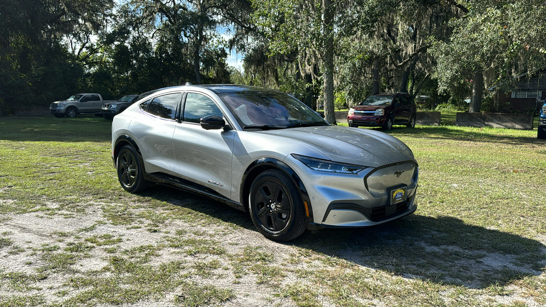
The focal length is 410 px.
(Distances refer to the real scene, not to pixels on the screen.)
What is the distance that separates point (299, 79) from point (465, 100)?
77.3 feet

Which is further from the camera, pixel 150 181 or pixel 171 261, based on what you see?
pixel 150 181

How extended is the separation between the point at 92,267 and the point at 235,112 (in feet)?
7.38

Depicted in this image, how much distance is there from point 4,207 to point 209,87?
3.07m

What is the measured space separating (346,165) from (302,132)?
0.85 meters

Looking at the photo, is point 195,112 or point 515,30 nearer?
point 195,112

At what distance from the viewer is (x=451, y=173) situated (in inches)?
307

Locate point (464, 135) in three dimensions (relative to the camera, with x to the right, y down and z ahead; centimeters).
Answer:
(784, -73, 1667)

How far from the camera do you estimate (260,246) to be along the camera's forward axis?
4094mm

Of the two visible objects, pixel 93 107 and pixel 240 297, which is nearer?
pixel 240 297

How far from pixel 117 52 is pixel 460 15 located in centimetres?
2678

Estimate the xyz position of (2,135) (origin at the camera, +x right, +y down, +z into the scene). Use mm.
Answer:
(-9625, -626, 14500)

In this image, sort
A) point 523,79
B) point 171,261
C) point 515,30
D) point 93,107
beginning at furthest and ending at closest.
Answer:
point 523,79 > point 93,107 > point 515,30 > point 171,261

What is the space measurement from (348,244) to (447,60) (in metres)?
17.4

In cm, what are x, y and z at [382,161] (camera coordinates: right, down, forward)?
(107, 8, 398)

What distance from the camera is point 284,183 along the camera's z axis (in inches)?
157

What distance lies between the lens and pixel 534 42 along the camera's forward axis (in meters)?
14.2

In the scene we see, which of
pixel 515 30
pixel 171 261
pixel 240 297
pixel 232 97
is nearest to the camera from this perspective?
pixel 240 297

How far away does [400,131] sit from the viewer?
1881 centimetres

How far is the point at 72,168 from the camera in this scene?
315 inches

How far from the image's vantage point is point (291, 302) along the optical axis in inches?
117

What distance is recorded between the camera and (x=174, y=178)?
5309 millimetres

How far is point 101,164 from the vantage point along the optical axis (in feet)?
28.0
